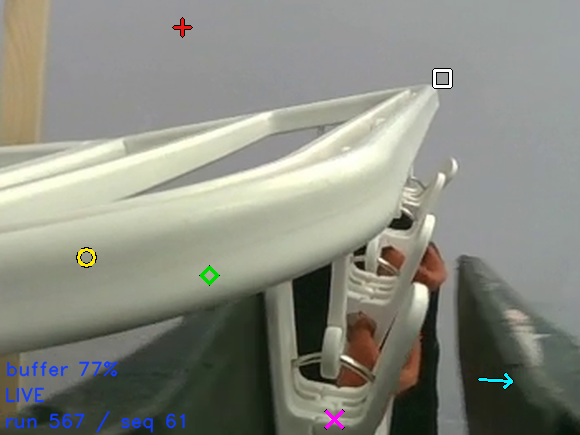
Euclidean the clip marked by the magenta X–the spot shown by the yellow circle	0.068 meters
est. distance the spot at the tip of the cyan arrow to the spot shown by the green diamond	0.038 meters
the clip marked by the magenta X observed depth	0.133 meters
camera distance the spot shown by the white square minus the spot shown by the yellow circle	0.627 meters
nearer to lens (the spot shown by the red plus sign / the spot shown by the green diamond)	the spot shown by the green diamond
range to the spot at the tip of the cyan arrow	0.084 meters
